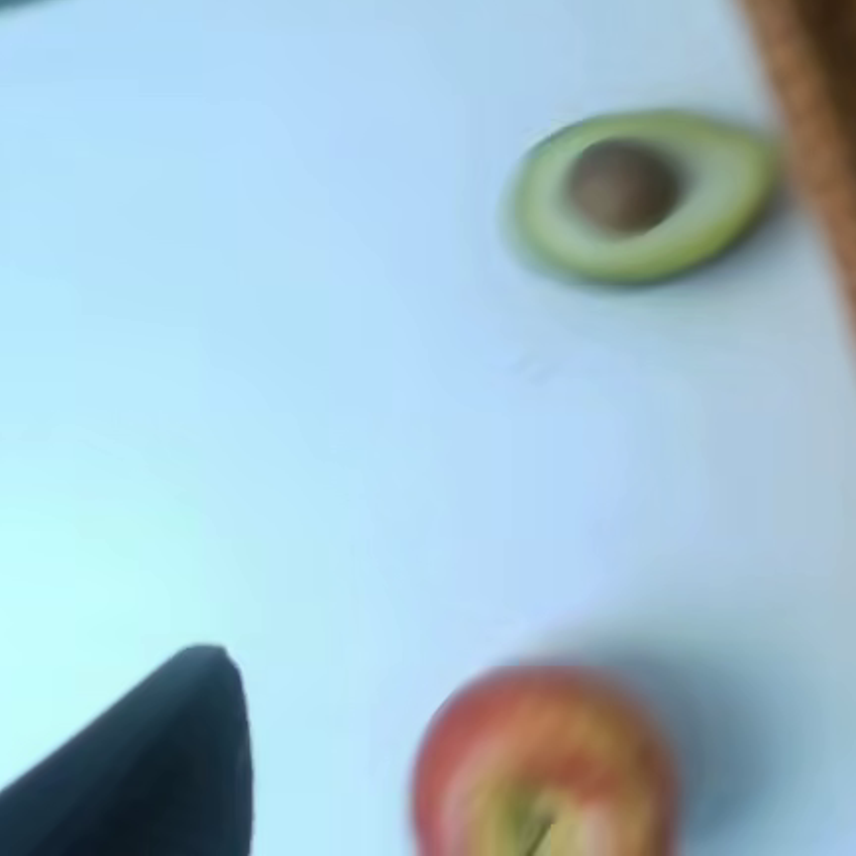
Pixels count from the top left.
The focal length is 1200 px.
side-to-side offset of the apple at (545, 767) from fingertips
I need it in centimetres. Left: 1.5 centimetres
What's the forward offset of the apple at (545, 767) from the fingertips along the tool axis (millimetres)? About 152 millimetres
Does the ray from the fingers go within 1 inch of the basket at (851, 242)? No
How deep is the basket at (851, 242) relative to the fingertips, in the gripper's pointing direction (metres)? About 0.235 metres
